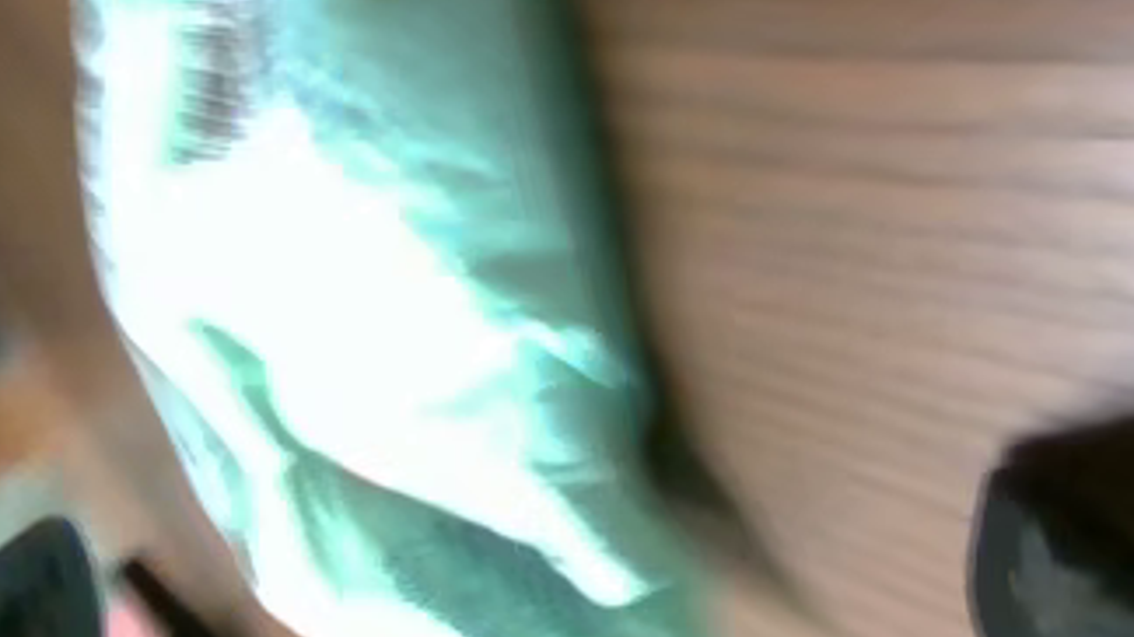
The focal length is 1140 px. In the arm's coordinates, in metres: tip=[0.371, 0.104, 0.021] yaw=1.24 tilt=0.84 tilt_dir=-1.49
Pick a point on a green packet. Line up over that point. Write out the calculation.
Green packet: pixel (344, 183)
Spot straight below the gripper: (754, 362)
Gap right in the picture ≈ -0.034 m
Gap up in the picture ≈ 0.016 m
Picture right, in the arm's axes = (cos(yaw), sin(yaw)) = (cos(1.24), sin(1.24)) = (0.325, 0.946)
Picture up, in the arm's axes = (-sin(yaw), cos(yaw)) = (-0.946, 0.325)
Move = gap right * picture right + gap up * picture up = -0.034 * (0.325, 0.946) + 0.016 * (-0.946, 0.325) = (-0.026, -0.027) m
New position = tip + move = (0.371, 0.104) + (-0.026, -0.027) = (0.345, 0.077) m
Distance to move = sqrt((-0.026)^2 + (-0.027)^2) = 0.037 m
Lined up to begin with (within 0.02 m)? 0.037 >= 0.02, so no
